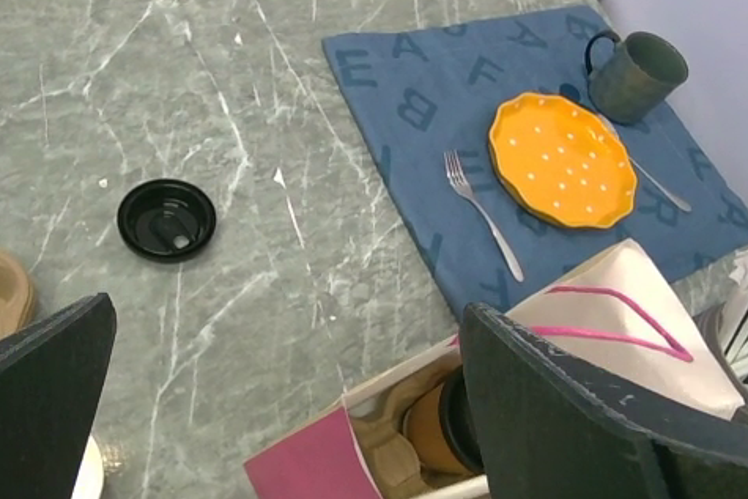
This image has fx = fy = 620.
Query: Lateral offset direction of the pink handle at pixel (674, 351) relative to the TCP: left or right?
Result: right
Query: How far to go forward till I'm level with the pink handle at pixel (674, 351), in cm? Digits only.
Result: 10
